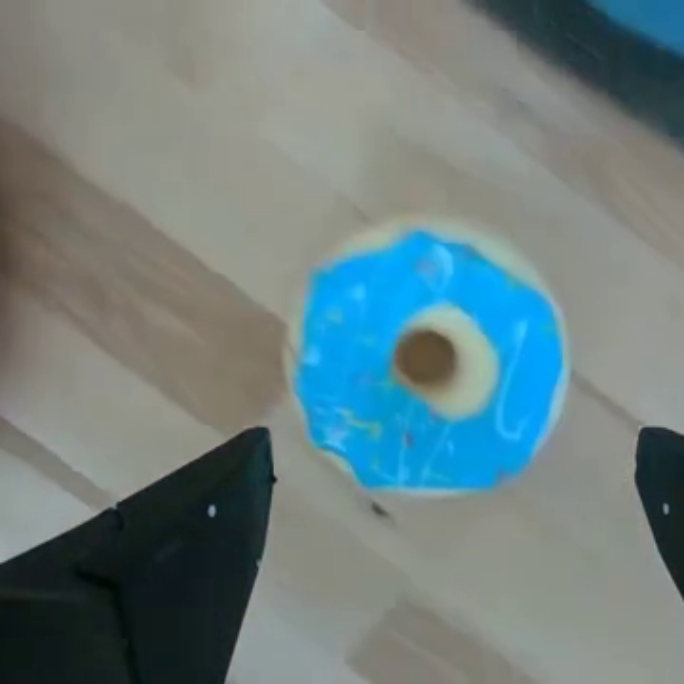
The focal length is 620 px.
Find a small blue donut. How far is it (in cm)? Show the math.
Pixel: (415, 453)
Edge pixels: (298, 340), (558, 387)
Apparent size = √((558 − 298)² + (387 − 340)²) = 264 px
Actual size ≈ 7.3 cm
Depth = focal length × actual size / apparent size = 620 × 7.3 / 264 = 17.1 cm
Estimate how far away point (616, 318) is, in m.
0.191
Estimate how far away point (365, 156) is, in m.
0.191
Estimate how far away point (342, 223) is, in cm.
19.5
